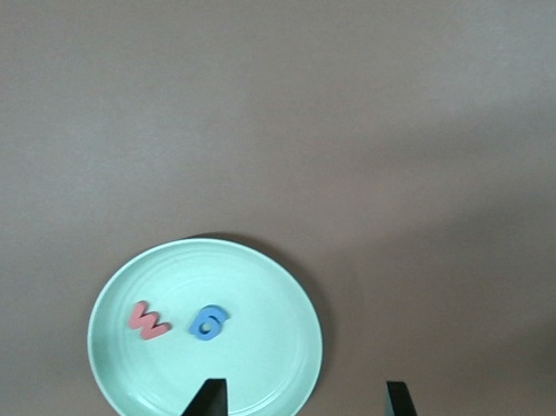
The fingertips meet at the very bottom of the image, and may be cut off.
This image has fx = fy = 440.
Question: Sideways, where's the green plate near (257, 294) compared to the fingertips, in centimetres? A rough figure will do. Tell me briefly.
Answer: 6 cm to the left or so.

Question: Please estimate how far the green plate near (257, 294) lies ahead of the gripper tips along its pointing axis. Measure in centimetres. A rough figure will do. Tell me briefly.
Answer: 23 cm from the fingertips.

